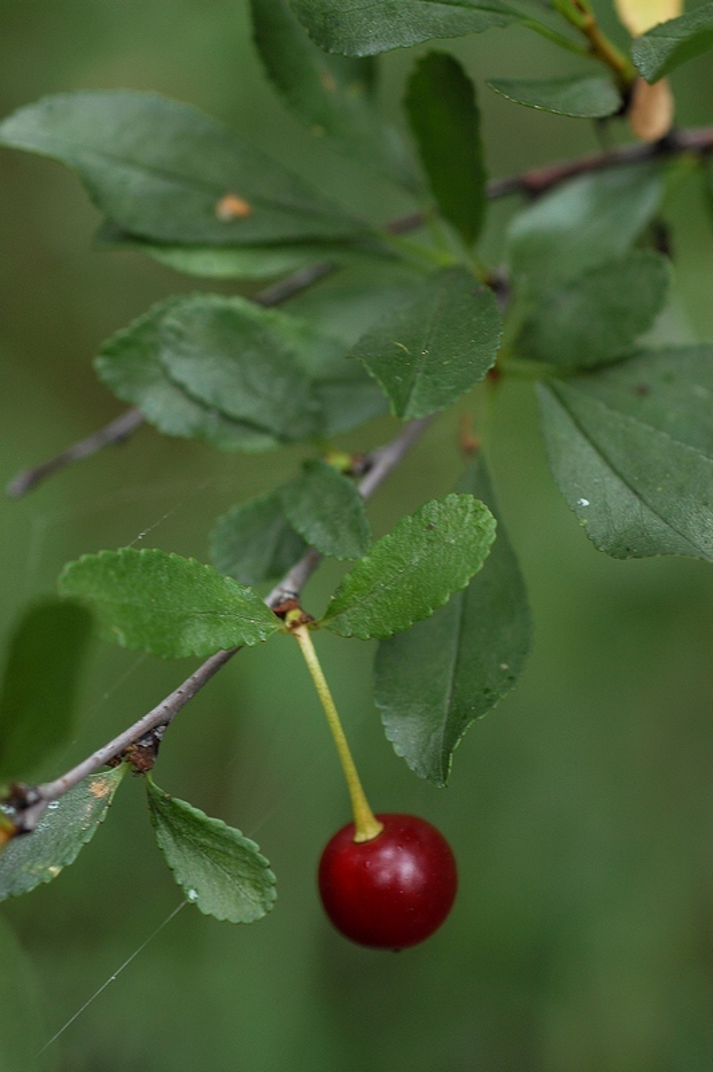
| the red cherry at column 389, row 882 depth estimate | 14.2 cm. |
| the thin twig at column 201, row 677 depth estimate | 13.1 cm. |
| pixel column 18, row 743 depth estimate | 12.0 cm. |
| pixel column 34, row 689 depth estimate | 12.0 cm. |
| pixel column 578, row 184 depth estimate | 19.2 cm. |
